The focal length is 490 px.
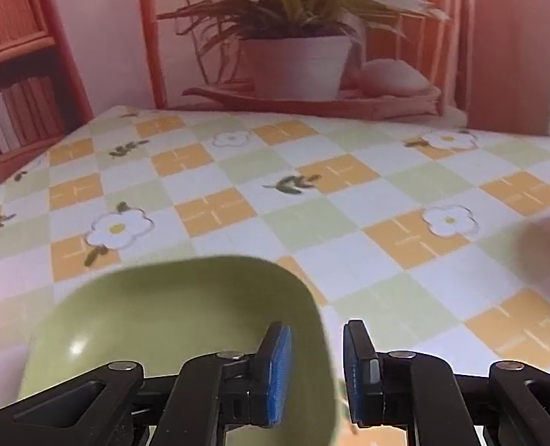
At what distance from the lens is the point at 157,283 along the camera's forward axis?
26.3cm

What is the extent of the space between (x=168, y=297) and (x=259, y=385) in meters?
0.178

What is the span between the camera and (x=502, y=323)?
262 mm

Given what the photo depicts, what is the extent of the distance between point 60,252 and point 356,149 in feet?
0.935

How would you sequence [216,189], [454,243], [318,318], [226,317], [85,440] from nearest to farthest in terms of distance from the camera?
[85,440] → [318,318] → [226,317] → [454,243] → [216,189]

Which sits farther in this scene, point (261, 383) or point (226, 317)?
point (226, 317)

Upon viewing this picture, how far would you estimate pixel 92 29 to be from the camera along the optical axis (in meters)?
0.618

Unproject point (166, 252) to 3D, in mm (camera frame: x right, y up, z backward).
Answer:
(-81, -22, -362)

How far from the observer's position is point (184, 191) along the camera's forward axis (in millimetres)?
436

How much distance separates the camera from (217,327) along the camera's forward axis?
25.9 cm

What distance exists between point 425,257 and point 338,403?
163 mm

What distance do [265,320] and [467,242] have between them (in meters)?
0.163

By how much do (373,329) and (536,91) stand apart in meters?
0.447

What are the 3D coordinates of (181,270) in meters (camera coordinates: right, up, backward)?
(-0.051, -0.026, -0.262)

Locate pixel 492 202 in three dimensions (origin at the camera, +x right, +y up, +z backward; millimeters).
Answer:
(171, 16, -363)

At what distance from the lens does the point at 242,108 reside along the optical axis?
66.5 cm

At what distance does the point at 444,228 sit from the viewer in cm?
34.5

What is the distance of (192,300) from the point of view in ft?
0.865

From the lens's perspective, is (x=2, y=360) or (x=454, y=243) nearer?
(x=2, y=360)

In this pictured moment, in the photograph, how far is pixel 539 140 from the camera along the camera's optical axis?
0.446 m

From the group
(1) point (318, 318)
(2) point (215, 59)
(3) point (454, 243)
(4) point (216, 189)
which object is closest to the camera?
(1) point (318, 318)

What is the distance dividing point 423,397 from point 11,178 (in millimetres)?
553

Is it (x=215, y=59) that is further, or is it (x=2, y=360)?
(x=215, y=59)
